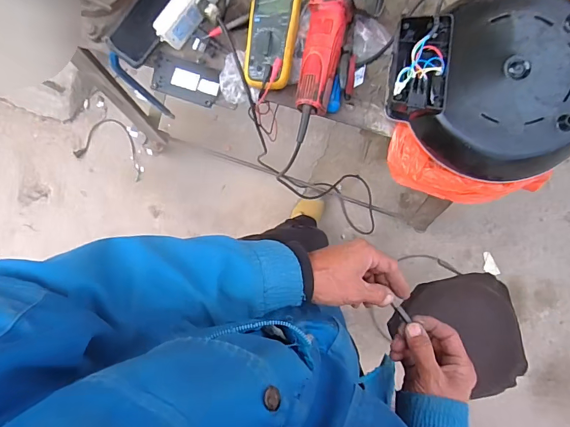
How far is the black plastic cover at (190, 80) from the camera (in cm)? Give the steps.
Opposite edges: (153, 68), (220, 90)
Physical size ≈ 13.3 cm
Apparent size = √((220 - 153)² + (90 - 68)²) = 71 px
Focal length ≈ 400 px
Distance from the camera = focal length · physical size / apparent size = 400 · 13.3 / 71 = 74.9 cm
